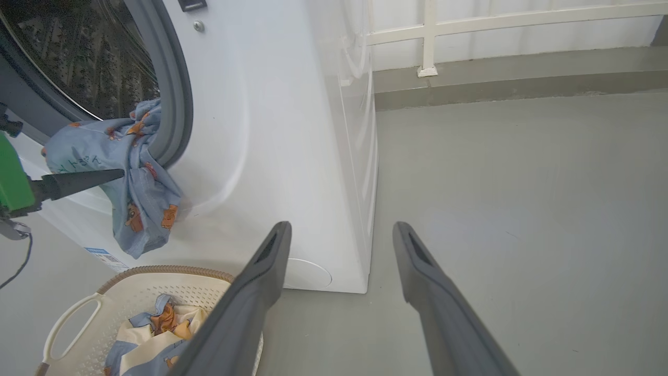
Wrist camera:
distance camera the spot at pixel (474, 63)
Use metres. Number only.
0.908
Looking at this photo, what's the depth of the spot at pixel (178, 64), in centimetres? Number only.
22.2
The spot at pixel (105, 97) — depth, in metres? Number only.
0.481
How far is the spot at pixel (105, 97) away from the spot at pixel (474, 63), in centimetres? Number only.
107.4
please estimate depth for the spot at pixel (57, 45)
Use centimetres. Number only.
41.0
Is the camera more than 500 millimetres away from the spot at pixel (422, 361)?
No.
